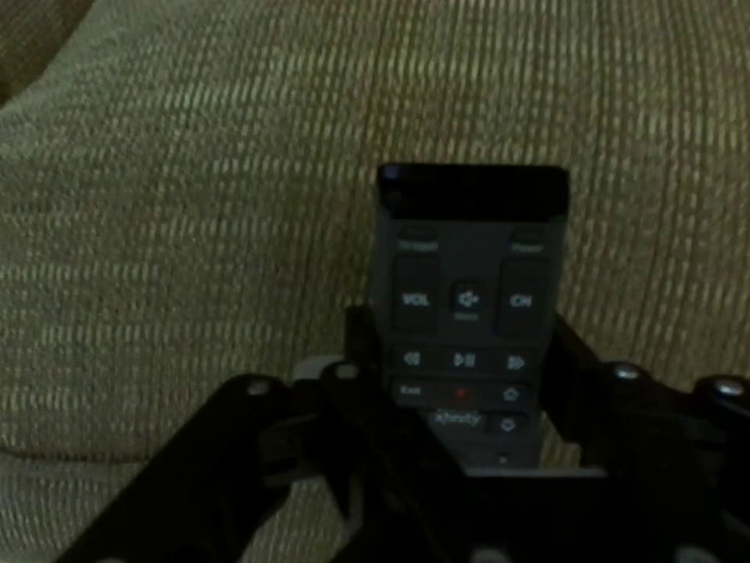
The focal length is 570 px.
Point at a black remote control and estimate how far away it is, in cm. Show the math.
Position in the image: (472, 220)
Edges: (372, 310), (552, 324)
Span in the image = √((552 - 372)² + (324 - 310)²) = 181 px
True span ≈ 4.5 cm
Distance from the camera = focal length · true span / span in the image = 570 · 4.5 / 181 = 14.2 cm
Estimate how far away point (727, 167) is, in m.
0.178
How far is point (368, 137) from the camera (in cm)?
18.9
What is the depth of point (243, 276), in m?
0.191
